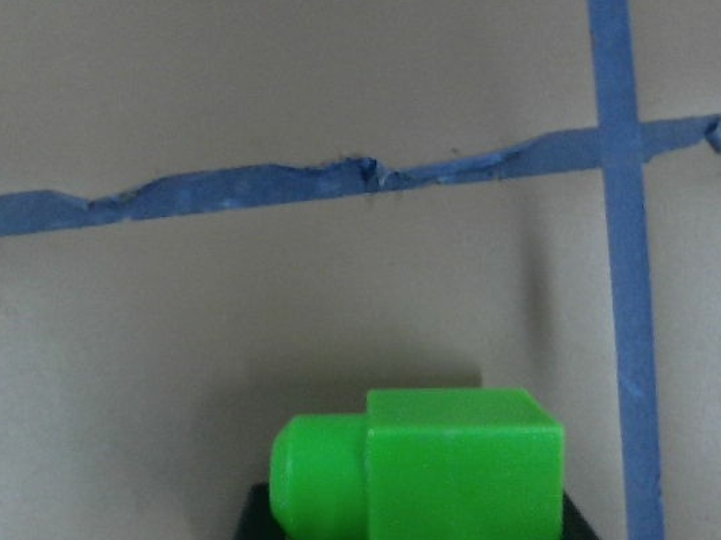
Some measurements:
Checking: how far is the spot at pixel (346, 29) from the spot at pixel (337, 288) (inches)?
Approximately 2.5 inches.
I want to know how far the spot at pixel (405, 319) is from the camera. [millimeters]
Somewhere near 161 millimeters.
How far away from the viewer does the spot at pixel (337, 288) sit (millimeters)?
The spot at pixel (337, 288) sits about 160 millimeters away.
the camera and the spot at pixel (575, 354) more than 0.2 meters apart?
No
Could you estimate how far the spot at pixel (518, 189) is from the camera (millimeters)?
Maybe 159 millimeters.
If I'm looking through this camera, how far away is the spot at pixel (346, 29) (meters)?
It's roughly 0.155 meters from the lens.
